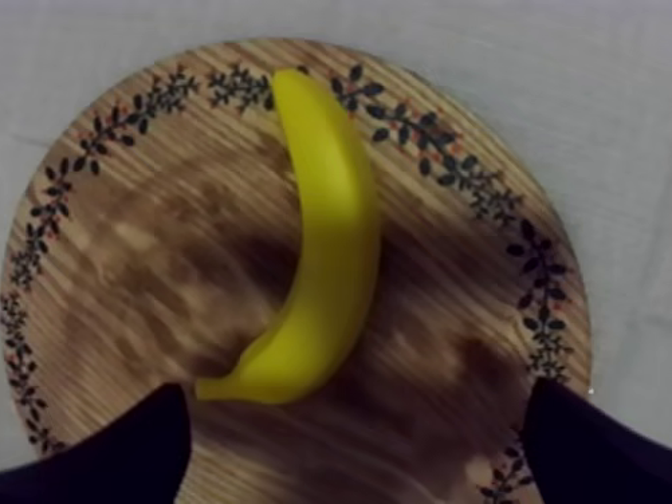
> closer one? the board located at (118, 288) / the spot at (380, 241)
The spot at (380, 241)
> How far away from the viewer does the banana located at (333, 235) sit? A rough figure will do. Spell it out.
Twenty-one centimetres
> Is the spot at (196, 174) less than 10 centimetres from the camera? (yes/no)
No
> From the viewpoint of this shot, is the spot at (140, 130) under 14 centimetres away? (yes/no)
No
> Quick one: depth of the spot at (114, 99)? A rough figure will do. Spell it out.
Twenty-four centimetres
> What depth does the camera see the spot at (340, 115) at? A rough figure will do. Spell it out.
Twenty-two centimetres
